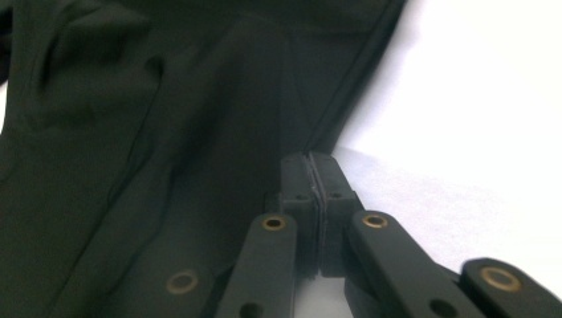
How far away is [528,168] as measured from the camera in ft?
0.348

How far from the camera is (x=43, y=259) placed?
120 millimetres

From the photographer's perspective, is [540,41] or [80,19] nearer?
[540,41]

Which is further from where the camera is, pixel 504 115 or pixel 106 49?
pixel 106 49

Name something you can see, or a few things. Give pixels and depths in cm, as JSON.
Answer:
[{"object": "dark fabric", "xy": [133, 133], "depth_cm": 14.1}, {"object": "shorts", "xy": [224, 114], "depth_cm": 12.8}]

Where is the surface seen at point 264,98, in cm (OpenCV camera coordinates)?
(-0.7, -2.6, 12.6)

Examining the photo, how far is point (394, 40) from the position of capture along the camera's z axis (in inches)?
4.79

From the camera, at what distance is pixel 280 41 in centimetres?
13.8

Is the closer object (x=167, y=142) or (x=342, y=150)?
(x=342, y=150)

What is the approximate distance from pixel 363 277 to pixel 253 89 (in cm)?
9.2

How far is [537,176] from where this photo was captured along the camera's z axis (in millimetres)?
104

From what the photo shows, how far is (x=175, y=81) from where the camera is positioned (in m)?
0.146

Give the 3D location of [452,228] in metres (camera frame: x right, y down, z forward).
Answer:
(0.064, 0.026, 0.106)

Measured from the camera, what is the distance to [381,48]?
4.55 inches

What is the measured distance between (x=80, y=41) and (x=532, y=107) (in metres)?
0.237

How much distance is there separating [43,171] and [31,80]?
7.3cm

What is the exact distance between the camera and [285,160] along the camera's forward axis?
97 millimetres

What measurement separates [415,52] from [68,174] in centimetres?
17.3
